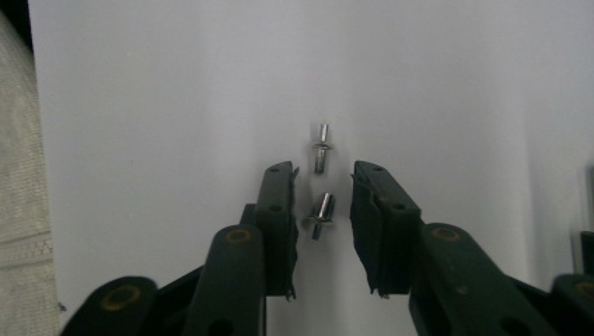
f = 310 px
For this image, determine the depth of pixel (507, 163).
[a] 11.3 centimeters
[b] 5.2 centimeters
a

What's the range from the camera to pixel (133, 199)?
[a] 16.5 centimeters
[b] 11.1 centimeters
b

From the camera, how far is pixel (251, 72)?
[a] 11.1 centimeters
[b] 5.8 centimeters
a

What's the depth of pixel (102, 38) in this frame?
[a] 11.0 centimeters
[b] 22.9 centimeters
a

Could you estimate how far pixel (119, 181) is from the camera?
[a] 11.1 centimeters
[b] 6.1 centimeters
a

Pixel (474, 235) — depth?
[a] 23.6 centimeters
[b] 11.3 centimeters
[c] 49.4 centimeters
b

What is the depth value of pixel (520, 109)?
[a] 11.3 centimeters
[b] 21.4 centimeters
a

